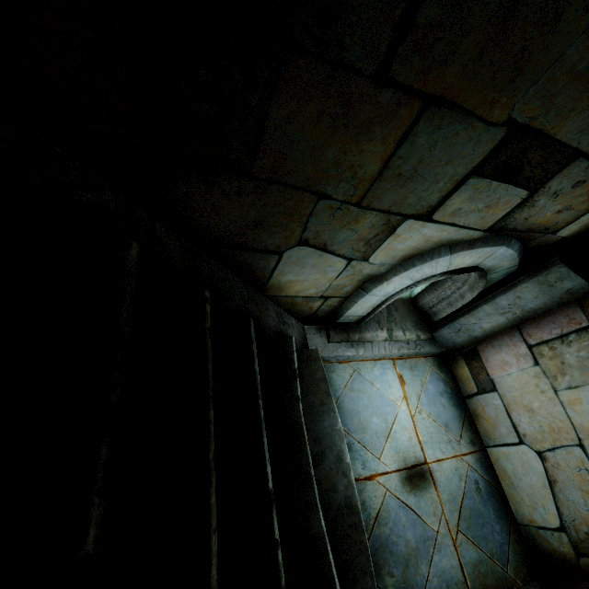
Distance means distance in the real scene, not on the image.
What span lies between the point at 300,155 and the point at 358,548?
2.10 metres

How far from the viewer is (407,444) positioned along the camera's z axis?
7.98 feet

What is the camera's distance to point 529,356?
239 centimetres

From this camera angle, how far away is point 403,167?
4.16 feet

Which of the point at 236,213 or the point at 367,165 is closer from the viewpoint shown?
the point at 367,165

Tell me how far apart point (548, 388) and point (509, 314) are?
0.62 meters

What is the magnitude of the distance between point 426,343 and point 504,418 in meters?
0.86

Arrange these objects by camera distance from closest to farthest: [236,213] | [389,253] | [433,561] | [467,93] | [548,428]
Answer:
[467,93] → [236,213] → [389,253] → [433,561] → [548,428]

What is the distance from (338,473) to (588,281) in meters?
2.18

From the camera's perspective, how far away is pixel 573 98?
112cm

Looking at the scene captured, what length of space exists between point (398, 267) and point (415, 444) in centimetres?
154

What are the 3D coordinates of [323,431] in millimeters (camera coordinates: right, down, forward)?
(195, 919, 1979)

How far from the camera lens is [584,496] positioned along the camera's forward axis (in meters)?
2.04

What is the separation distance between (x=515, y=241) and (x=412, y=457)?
71.0 inches

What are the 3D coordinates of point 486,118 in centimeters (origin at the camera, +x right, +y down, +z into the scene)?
(74, -68, 113)

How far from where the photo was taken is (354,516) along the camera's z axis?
5.82 feet

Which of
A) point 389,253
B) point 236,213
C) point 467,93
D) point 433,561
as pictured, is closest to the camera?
point 467,93

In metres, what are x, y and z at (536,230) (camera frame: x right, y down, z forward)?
(1.55, -0.41, 1.89)

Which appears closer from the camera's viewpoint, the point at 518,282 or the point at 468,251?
the point at 468,251

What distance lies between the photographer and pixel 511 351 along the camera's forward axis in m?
2.52

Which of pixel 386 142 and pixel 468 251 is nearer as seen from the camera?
pixel 386 142

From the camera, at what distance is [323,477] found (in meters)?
1.83

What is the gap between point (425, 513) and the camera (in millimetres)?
2201
